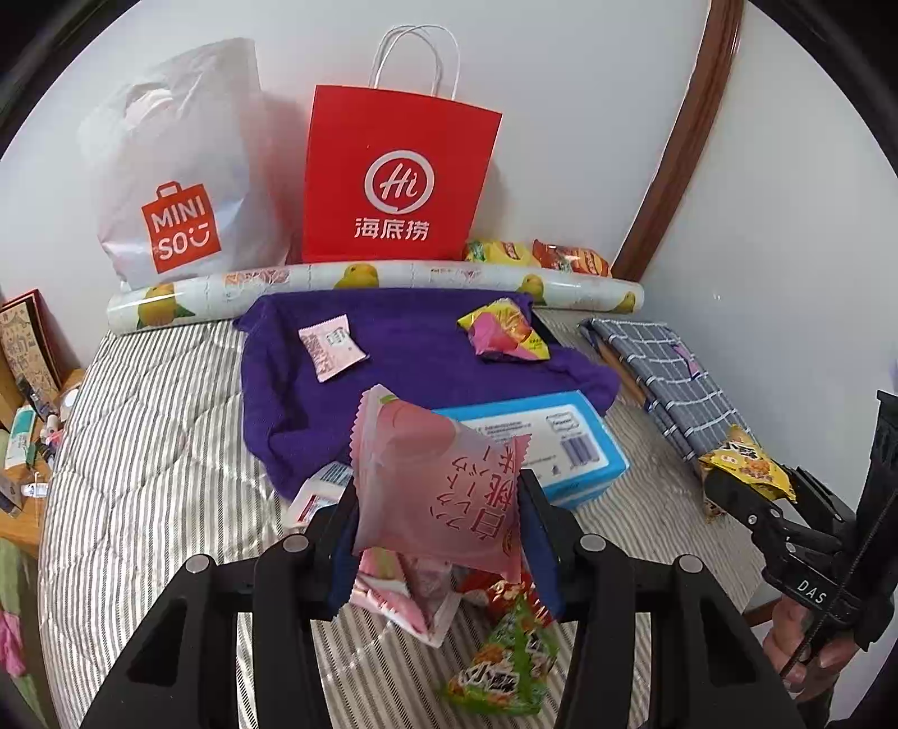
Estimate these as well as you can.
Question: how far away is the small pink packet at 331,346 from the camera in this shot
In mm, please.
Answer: ~324 mm

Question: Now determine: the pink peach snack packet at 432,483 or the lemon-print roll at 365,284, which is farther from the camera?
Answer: the lemon-print roll

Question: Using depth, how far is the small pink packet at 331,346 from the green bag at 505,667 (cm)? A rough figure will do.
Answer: ~30 cm

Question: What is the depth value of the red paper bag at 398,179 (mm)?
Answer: ~351 mm

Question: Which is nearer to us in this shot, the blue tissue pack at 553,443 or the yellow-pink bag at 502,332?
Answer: the blue tissue pack

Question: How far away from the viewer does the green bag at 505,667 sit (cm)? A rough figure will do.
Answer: ~14 cm

